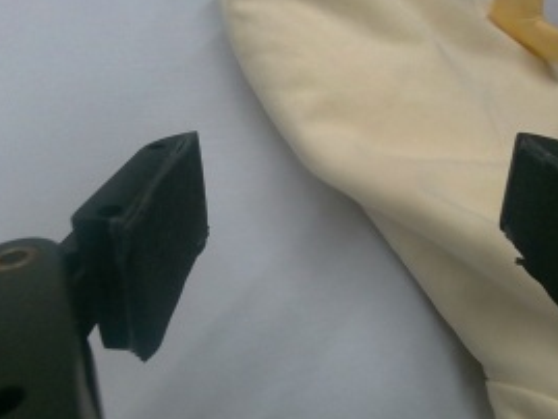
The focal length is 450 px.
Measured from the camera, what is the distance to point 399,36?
0.168 m

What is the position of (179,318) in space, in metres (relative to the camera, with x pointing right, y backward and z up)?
(-0.033, -0.157, -0.037)

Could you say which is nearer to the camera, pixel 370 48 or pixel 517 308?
pixel 517 308

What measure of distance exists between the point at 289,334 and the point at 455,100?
0.353 ft

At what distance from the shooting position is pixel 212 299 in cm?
16.1

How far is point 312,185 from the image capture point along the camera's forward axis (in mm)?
183

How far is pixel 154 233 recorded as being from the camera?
8.5 cm

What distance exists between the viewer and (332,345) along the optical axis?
0.156 m

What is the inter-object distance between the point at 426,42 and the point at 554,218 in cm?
10.9

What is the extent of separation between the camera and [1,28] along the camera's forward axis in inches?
8.12

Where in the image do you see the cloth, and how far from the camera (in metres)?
(426, 133), 0.161 metres

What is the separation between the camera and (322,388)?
0.150 metres

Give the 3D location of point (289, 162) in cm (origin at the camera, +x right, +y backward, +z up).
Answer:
(0.5, -18.7, 1.9)

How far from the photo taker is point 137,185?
0.282ft

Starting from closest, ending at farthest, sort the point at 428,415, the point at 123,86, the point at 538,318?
the point at 538,318, the point at 428,415, the point at 123,86

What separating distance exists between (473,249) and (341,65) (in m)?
0.082

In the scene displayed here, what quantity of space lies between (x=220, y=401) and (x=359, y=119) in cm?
10.4

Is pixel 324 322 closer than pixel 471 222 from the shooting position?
No
